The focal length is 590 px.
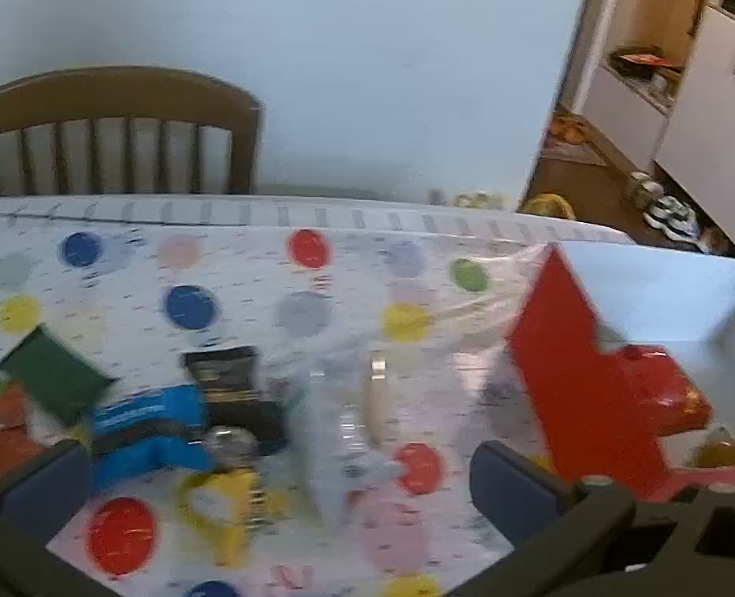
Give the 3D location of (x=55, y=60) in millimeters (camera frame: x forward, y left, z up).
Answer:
(977, 603, 482)

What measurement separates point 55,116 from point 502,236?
625 millimetres

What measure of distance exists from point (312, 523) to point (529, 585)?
0.30 m

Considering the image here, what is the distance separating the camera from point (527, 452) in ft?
1.35

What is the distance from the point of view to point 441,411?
1.406 ft

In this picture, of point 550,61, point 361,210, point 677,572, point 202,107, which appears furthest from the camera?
point 550,61

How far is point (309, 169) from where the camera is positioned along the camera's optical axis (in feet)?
4.26

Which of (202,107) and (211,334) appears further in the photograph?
(202,107)

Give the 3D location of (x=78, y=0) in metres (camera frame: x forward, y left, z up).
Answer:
(0.913, 0.528, 0.575)

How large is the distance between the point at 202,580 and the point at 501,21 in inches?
47.11

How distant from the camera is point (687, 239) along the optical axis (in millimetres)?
2265

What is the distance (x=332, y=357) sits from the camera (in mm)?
448

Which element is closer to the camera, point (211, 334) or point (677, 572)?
point (677, 572)

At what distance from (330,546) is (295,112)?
40.44 inches

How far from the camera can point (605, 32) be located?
2658mm

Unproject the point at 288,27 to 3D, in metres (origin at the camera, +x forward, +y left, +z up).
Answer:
(1.065, 0.142, 0.534)

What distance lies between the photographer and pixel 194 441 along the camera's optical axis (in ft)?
1.10

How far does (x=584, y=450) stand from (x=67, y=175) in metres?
0.80

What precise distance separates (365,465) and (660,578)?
11.20 inches

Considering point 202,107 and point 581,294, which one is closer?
point 581,294

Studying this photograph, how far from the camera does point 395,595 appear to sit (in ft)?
1.03

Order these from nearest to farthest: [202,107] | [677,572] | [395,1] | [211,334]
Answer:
[677,572] < [211,334] < [202,107] < [395,1]

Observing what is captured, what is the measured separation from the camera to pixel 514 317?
0.53 meters
